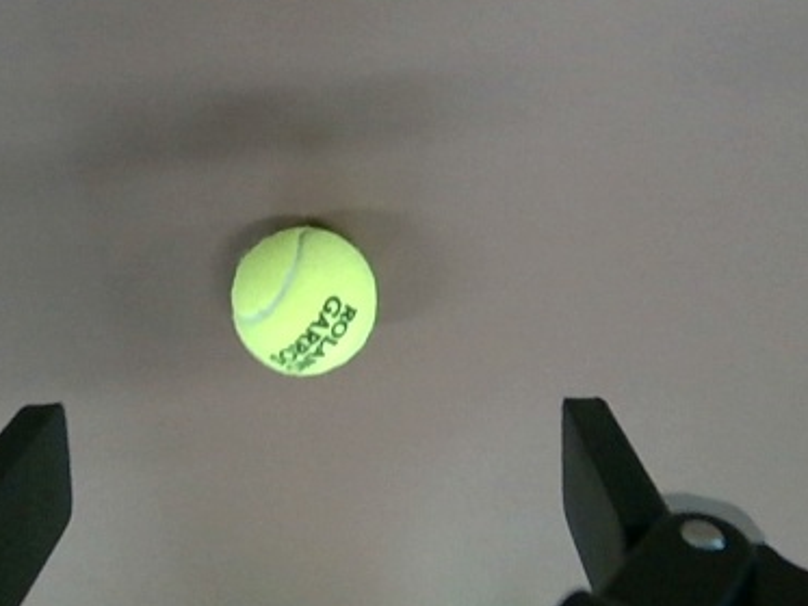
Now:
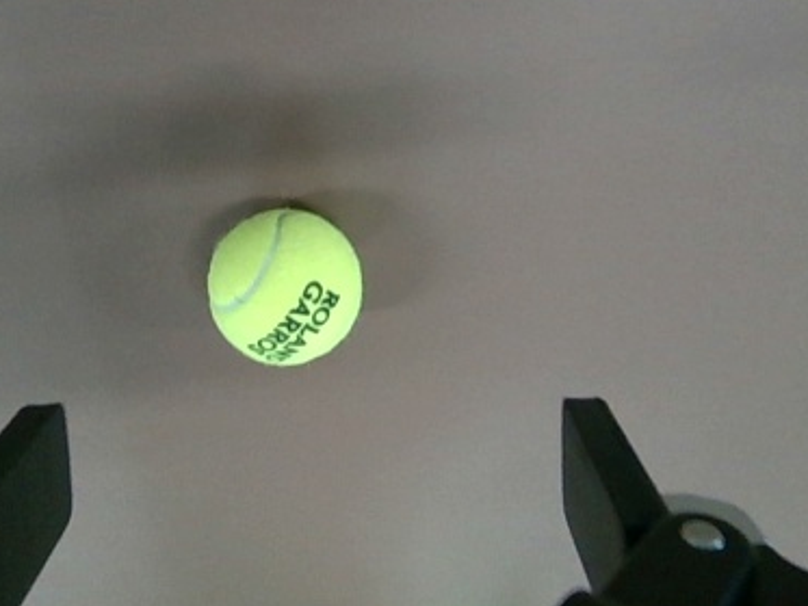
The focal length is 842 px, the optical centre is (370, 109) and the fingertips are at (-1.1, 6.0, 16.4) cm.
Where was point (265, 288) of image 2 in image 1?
[287, 302]
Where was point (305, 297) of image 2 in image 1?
[325, 310]
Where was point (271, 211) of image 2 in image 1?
[293, 228]
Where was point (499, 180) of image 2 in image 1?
[508, 199]
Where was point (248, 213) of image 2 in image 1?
[270, 230]
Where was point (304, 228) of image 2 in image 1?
[323, 245]
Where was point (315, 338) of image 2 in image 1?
[333, 350]
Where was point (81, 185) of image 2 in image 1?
[108, 197]
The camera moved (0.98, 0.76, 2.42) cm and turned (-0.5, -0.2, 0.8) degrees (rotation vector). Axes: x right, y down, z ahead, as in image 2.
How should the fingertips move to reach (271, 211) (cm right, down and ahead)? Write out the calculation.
Same point in image 1: (293, 228)
Lens distortion: small
Without the rotation = (293, 228) rotated by (0.5, 0.2, -0.8) degrees = (298, 222)
Disparity in x = 298 - 271 = 27 px
Pixels from centre = 298 - 370 = -72 px
Depth = (focal length * move right - pixels from centre * move ahead) / disparity = (842 * 0.98 - (-72) * 2.42) / 27 = (825.16 - (-174.24)) / 27 = 999.4 / 27 = 37.0 cm
Right of the camera = (x - centre x) * depth / focal length = (271 - 370) * 37.0 / 842 = -4.4 cm
Down from the camera = (y - centre y) * depth / focal length = (211 - 109) * 37.0 / 842 = 4.5 cm
From the fingertips = (right, down, depth) - fingertips = (-4.4, 4.5, 37.0) - (-1.1, 6.0, 16.4) = (-3.3, -1.5, 20.6) cm
Between the fingers? no
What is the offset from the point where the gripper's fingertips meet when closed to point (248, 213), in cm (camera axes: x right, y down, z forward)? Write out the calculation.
Same point in image 1: (270, 230)
Lens distortion: small
Without the rotation = (270, 230) rotated by (0.5, 0.2, -0.8) degrees = (275, 224)
Disparity in x = 275 - 248 = 27 px
Pixels from centre = 275 - 370 = -95 px
Depth = (focal length * move right - pixels from centre * move ahead) / disparity = (842 * 0.98 - (-95) * 2.42) / 27 = (825.16 - (-229.9)) / 27 = 1055.06 / 27 = 39.1 cm
Right of the camera = (x - centre x) * depth / focal length = (248 - 370) * 39.1 / 842 = -5.7 cm
Down from the camera = (y - centre y) * depth / focal length = (213 - 109) * 39.1 / 842 = 4.8 cm
From the fingertips = (right, down, depth) - fingertips = (-5.7, 4.8, 39.1) - (-1.1, 6.0, 16.4) = (-4.6, -1.2, 22.7) cm
Between the fingers? no
